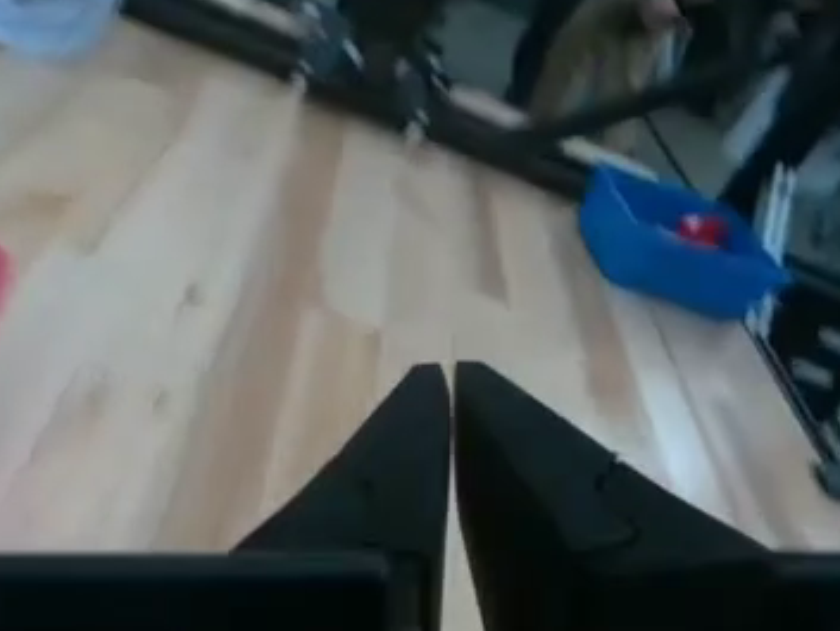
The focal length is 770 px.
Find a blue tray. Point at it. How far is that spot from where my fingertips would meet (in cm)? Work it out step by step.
Where the fingertips would meet: pixel (457, 397), depth ≈ 11.0 cm
Blue tray: pixel (684, 244), depth ≈ 58.2 cm
Forward = object depth - fingertip depth = 58.2 - 11.0 = 47.2 cm
Right of the fingertips ≈ 21.6 cm
Down from the fingertips ≈ -3.3 cm
Straight-line distance = √(forward² + right² + down²) = √(47.2² + 21.6² + (-3.3)²) = 52.0 cm
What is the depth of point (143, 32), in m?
0.638
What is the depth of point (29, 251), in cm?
37.0
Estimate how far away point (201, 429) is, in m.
0.325
